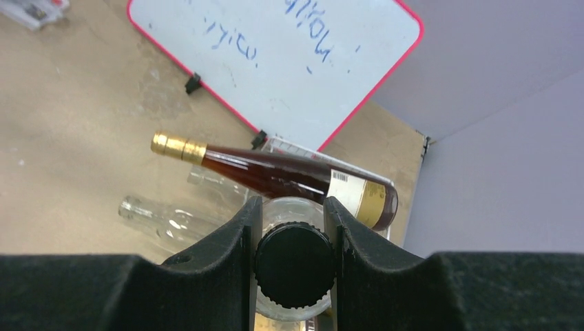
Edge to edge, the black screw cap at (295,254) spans 3 cm.
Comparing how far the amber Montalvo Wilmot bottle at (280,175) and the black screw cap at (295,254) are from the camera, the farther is the amber Montalvo Wilmot bottle.
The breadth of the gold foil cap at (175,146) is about 3 cm.
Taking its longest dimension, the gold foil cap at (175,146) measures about 6 cm.
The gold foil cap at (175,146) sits 36 cm from the camera.
